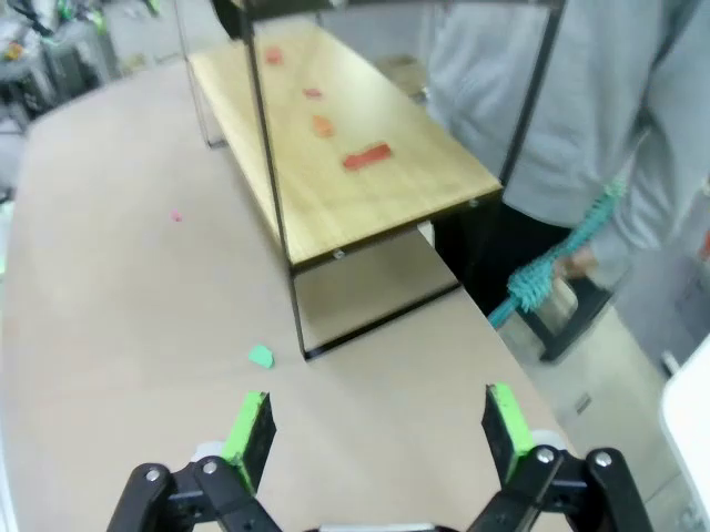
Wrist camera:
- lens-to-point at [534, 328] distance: 1314 mm
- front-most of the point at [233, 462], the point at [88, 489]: The point at [233, 462]
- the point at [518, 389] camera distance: 392 mm
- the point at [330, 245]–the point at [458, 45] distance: 419 mm
